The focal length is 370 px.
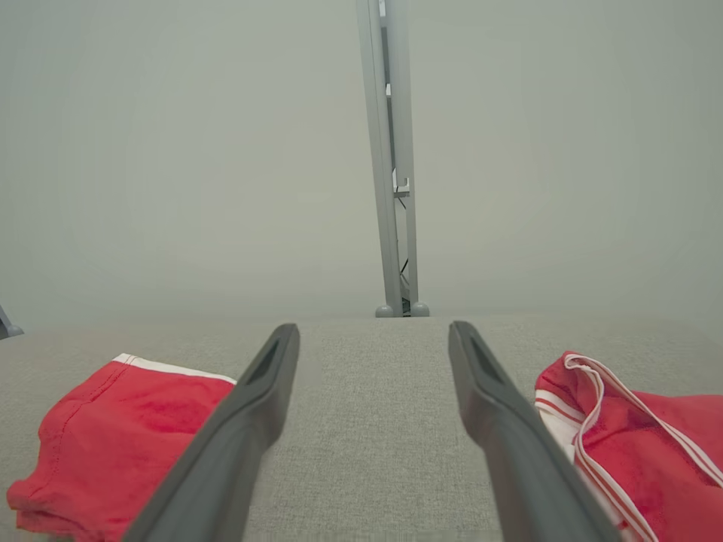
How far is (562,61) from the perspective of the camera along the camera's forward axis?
1.988ft

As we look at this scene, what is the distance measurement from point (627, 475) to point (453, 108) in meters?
0.604

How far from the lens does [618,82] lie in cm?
60.4

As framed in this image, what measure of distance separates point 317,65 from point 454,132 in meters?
0.262

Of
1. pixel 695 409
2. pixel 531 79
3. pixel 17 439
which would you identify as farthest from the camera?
pixel 531 79

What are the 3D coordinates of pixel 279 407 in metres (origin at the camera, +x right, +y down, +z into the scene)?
(-0.019, 0.031, 0.083)

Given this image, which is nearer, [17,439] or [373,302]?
[17,439]

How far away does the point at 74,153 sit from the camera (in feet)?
2.499

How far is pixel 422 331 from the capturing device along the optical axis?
0.465m

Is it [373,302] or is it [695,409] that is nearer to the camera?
[695,409]

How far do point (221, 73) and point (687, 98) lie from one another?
0.787m

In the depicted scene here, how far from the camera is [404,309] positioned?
83.4 cm

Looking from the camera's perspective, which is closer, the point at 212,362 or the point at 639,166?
the point at 212,362

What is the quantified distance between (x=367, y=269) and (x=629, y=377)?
0.524 m

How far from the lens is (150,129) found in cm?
73.1

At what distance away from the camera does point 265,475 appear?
0.272 metres

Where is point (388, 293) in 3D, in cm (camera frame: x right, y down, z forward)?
(5.7, 4.8, 80.8)

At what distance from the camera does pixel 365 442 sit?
29.2cm

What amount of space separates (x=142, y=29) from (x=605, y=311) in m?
1.021

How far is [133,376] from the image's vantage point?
315 mm

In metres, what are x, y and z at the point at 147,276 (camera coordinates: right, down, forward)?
(-0.490, 0.013, 0.852)

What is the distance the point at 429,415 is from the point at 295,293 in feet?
1.844

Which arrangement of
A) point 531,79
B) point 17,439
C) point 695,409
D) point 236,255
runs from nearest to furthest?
point 695,409 → point 17,439 → point 531,79 → point 236,255
